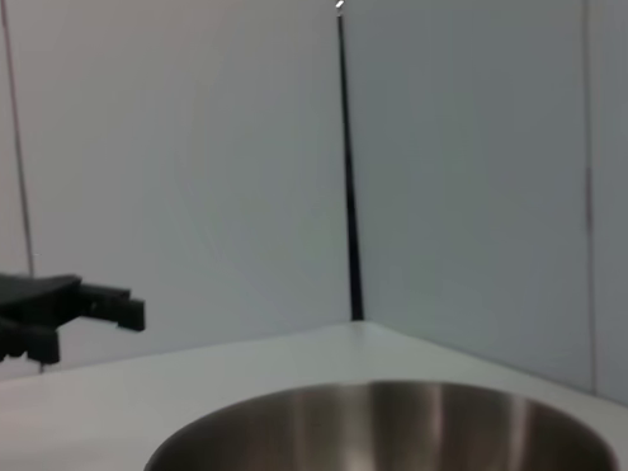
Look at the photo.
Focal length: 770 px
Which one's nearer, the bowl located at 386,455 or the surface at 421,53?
The bowl located at 386,455.
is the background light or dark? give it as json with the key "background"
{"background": "light"}
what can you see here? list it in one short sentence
a shiny metal bowl-like object, a black mechanical part at the left edge, a white surface and pale wall panels.
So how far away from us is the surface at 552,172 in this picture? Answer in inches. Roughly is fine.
About 28 inches.
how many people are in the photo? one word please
zero
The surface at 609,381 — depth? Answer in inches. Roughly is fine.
About 27 inches.
